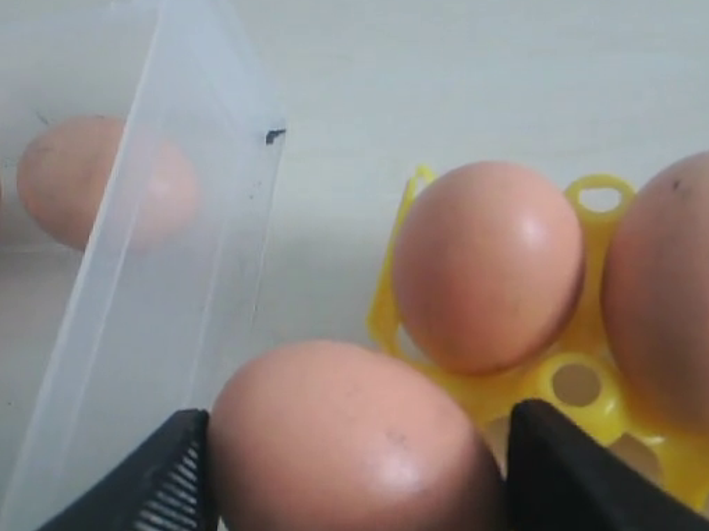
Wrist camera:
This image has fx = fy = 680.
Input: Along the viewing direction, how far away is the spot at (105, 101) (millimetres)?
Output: 218 millimetres
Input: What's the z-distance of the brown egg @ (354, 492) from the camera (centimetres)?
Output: 10 centimetres
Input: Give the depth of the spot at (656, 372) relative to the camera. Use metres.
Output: 0.13 metres
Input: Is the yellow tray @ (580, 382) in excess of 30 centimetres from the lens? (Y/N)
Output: N
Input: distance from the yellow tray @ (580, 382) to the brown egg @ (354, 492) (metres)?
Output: 0.06 metres
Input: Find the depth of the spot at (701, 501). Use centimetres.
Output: 13 centimetres
